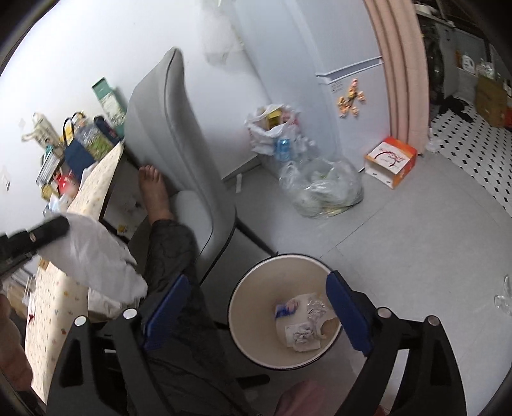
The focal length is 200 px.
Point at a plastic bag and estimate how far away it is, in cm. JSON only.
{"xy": [319, 185], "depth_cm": 78.8}
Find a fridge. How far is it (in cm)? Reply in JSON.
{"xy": [313, 75], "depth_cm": 58.8}
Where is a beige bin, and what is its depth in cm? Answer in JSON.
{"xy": [285, 276], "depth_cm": 47.0}
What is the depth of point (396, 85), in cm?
61.2
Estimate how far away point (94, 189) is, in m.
0.317
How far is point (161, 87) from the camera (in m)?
0.310
